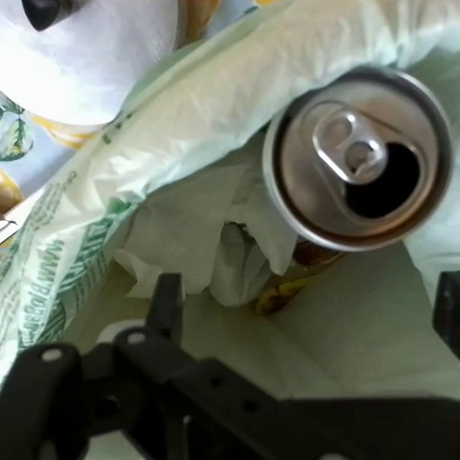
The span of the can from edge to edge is 5.4 cm.
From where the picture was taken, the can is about 13.7 cm away.
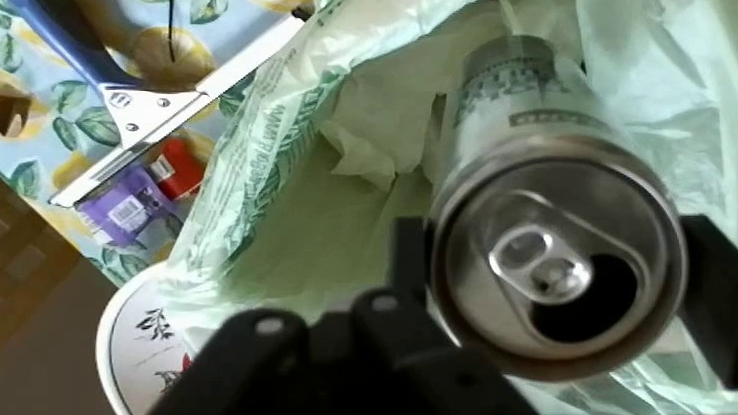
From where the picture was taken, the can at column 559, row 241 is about 14.5 cm away.
